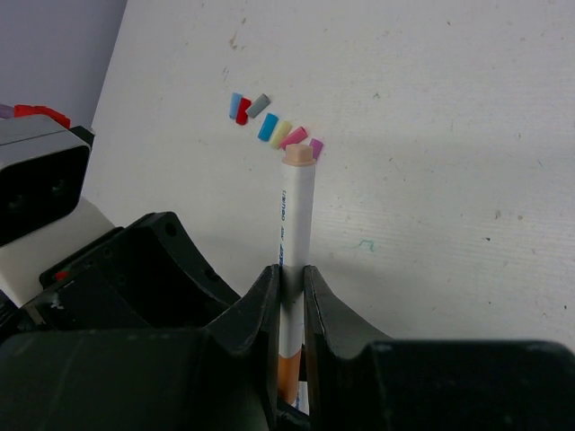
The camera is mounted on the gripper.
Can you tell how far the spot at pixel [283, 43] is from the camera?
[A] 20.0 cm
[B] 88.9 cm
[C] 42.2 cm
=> C
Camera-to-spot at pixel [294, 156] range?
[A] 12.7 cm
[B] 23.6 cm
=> A
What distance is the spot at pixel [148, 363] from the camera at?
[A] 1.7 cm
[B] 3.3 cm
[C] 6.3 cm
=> B
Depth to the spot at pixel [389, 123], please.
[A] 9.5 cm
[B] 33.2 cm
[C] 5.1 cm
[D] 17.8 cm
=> B
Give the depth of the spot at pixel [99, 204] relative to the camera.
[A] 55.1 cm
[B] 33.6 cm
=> A
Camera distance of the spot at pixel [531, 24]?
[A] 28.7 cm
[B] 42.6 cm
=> A
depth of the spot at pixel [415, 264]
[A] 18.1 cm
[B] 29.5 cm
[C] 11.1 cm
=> B
